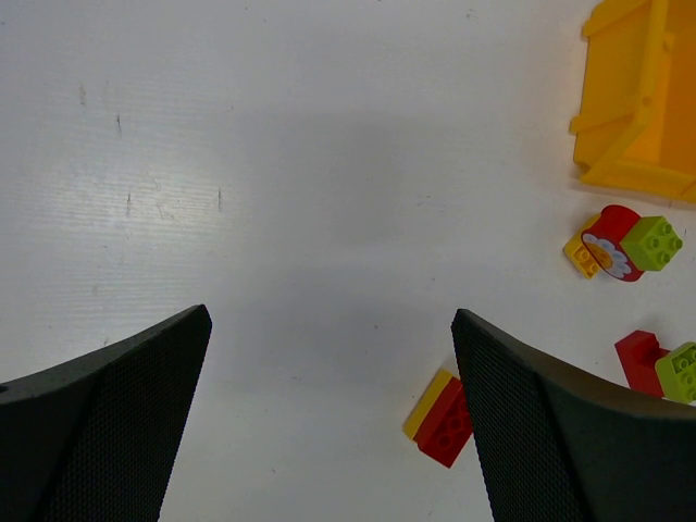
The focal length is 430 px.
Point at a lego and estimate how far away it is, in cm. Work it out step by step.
Pixel: (443, 375)
Endpoints: (405, 434), (448, 371)
Span in pixels = sqrt((448 - 405)^2 + (434 - 371)^2) = 76 px
Actual span ≈ 6.4 cm
Distance = focal length * actual span / span in pixels = 430 * 6.4 / 76 = 36.2 cm
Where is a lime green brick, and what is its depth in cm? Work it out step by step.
Pixel: (650, 244)
Endpoints: (634, 226), (669, 261)
Span in pixels = sqrt((669 - 634)^2 + (261 - 226)^2) = 49 px
Actual span ≈ 3.8 cm
Distance = focal length * actual span / span in pixels = 430 * 3.8 / 49 = 33.3 cm
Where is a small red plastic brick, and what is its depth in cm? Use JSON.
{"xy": [638, 350], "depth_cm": 40.4}
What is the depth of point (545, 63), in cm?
38.5
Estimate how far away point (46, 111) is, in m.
0.295
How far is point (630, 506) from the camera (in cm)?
6.2
